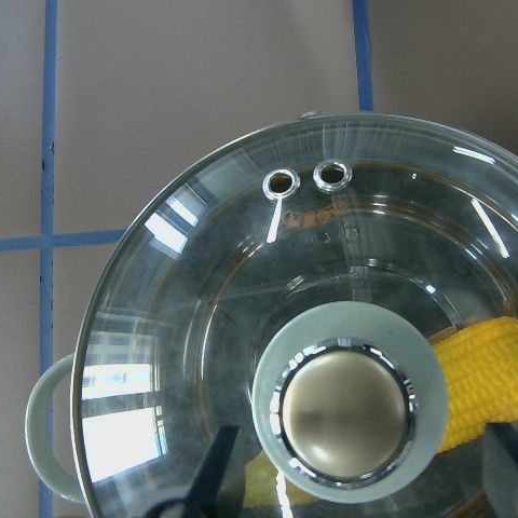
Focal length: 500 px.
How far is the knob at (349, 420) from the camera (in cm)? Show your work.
Actual span: about 3.8 cm
Endpoints: (300, 367), (387, 462)
Span in pixels = sqrt((387 - 300)^2 + (462 - 367)^2) = 129 px
Depth = focal length * actual span / span in pixels = 500 * 3.8 / 129 = 14.7 cm
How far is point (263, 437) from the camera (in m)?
0.163
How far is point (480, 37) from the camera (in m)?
0.358
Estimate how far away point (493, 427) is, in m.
0.138
